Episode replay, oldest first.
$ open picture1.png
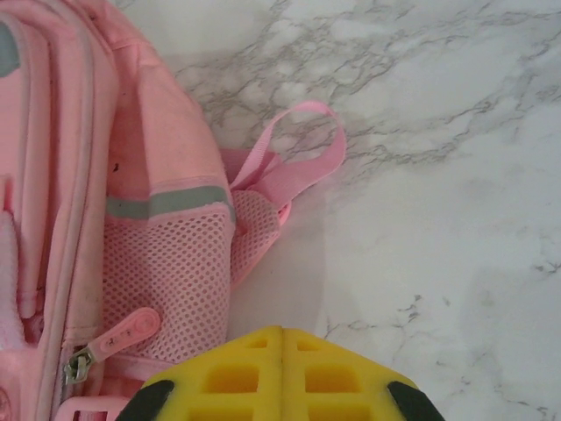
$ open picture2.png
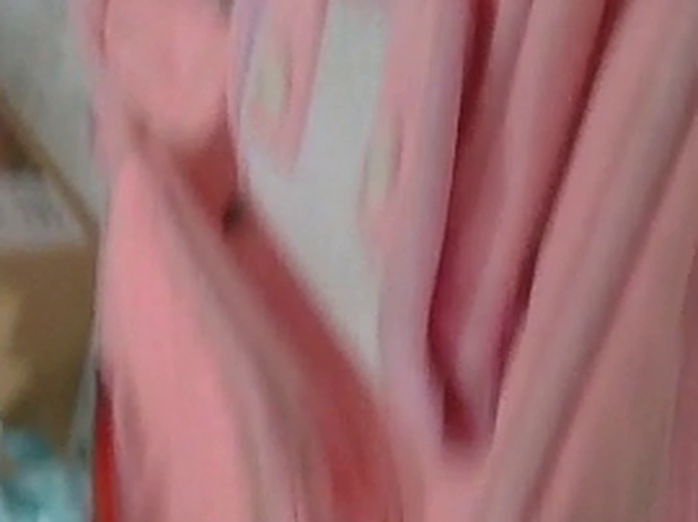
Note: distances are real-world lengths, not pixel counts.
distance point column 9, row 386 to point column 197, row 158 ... 296 millimeters.
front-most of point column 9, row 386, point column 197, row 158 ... Point column 197, row 158.
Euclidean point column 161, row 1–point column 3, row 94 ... 333 millimeters.
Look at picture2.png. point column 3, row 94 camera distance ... 579 millimeters.
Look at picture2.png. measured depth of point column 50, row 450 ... 514 millimeters.
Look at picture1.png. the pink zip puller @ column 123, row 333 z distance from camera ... 149 millimeters.
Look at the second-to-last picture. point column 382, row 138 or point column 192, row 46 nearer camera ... Point column 382, row 138.
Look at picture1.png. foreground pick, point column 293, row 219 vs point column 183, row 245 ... Point column 183, row 245.
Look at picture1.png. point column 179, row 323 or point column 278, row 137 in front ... Point column 179, row 323.
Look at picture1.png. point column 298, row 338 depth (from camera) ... 83 millimeters.
